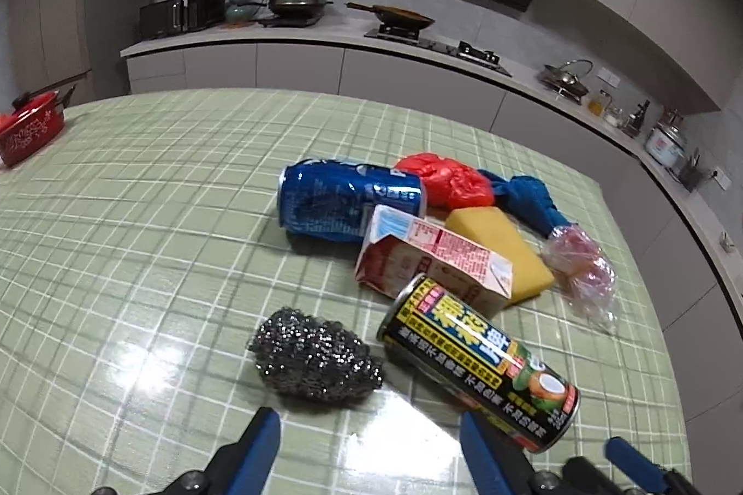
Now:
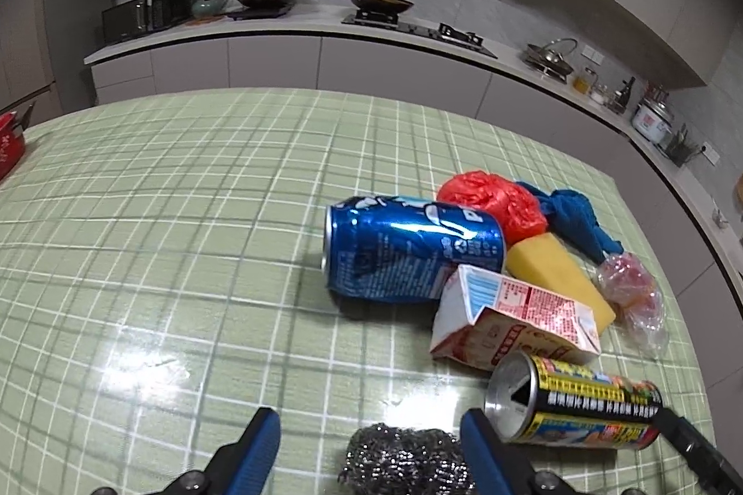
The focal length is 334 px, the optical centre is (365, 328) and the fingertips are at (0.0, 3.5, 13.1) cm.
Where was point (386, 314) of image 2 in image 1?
[328, 252]
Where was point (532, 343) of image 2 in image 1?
[442, 280]
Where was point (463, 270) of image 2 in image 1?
[379, 208]
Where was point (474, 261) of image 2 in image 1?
[391, 203]
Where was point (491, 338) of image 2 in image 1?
[403, 270]
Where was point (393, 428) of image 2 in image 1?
[300, 314]
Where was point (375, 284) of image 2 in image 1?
[312, 219]
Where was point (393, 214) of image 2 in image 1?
[331, 169]
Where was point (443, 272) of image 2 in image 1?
[366, 212]
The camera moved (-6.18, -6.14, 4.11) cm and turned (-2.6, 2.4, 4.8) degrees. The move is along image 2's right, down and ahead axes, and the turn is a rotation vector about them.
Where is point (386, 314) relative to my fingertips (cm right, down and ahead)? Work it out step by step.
Match in image 1: (328, 252)
Lens distortion: small
Corrected for the turn = (328, 252) rotated by (2.6, -2.4, -4.8) degrees = (306, 239)
Disparity in x = 306 - 386 = -80 px
Pixels from centre = 306 - 365 = -59 px
Depth = (focal length · move right - pixels from centre · move ahead) / disparity = (334 · (-6.18) - (-59) · 4.11) / (-80) = (-2064.12 - (-242.49)) / (-80) = -1821.63 / (-80) = 22.8 cm
Right of the camera = (x - centre x) · depth / focal length = (386 - 365) · 22.8 / 334 = 1.4 cm
Down from the camera = (y - centre y) · depth / focal length = (314 - 328) · 22.8 / 334 = -1.0 cm
From the fingertips = (right, down, depth) - fingertips = (1.4, -1.0, 22.8) - (0.0, 3.5, 13.1) = (1.4, -4.5, 9.7) cm
Between the fingers? no
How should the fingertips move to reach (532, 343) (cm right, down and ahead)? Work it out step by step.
Match in image 1: (442, 280)
Lens distortion: too large to triangulate
Depth ≈ 18.4 cm
Right of the camera ≈ 10.1 cm
Down from the camera ≈ 0.9 cm
From the fingertips = (right, down, depth) - fingertips = (10.1, 0.9, 18.4) - (0.0, 3.5, 13.1) = (10.1, -2.6, 5.3) cm
Between the fingers? no
